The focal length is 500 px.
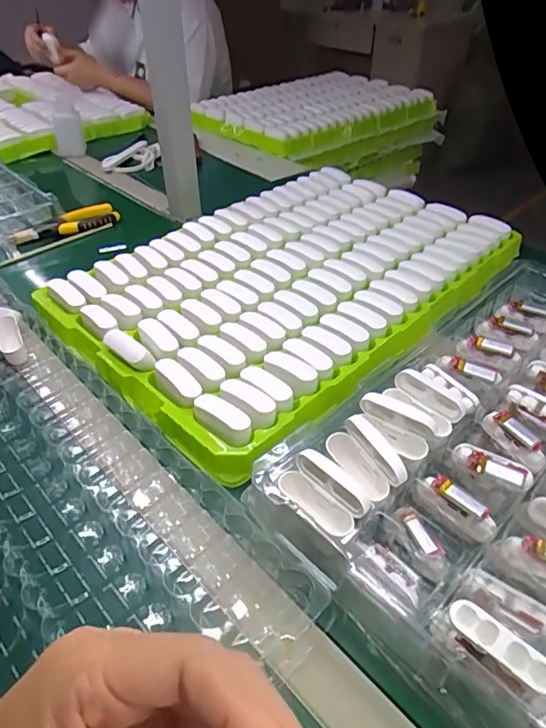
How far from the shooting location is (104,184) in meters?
1.057

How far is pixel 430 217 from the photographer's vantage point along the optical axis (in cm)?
74.7

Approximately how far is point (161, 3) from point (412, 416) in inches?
21.71

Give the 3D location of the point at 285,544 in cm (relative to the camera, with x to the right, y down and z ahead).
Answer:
(0.9, 13.2, 36.2)

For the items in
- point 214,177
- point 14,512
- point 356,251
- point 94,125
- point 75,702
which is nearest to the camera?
point 75,702

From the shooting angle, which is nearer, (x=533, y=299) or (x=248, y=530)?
(x=248, y=530)

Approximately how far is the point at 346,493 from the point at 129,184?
890mm

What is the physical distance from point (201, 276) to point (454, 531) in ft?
1.389

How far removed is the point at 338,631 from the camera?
403 mm

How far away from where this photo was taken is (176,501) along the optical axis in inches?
16.65

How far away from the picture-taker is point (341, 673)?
0.336m

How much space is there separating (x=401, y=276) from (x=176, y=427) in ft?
1.143

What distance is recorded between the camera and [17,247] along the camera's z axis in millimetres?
801

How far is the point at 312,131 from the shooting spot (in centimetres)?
106.8

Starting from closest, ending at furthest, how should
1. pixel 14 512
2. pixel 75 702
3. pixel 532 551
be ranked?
pixel 75 702, pixel 532 551, pixel 14 512

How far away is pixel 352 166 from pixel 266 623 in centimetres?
108.9

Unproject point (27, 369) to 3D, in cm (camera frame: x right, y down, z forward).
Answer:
(-27.1, 0.6, 54.7)

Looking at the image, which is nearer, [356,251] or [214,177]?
[356,251]

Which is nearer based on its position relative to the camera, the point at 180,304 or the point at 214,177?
the point at 180,304

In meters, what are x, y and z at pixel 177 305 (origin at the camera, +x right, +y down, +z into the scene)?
(-0.115, -0.071, 0.598)

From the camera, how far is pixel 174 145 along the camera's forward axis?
0.754 metres

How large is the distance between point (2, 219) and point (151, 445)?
552 mm

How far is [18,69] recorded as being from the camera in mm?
1641
